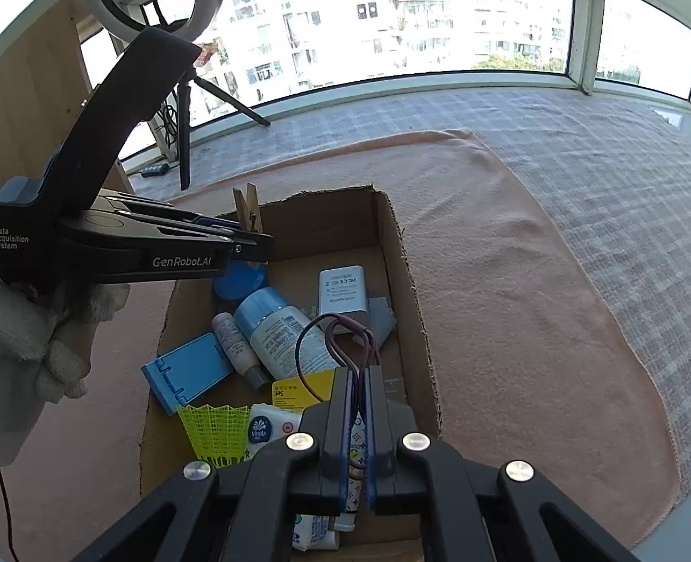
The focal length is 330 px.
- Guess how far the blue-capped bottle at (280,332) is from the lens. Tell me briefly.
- I'd say 22.6 centimetres.
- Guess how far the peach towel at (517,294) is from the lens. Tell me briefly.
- About 25.4 centimetres.
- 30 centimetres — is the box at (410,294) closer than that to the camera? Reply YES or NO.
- YES
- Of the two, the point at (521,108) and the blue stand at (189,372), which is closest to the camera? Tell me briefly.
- That's the blue stand at (189,372).
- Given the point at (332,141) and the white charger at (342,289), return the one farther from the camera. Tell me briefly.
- The point at (332,141), by depth.
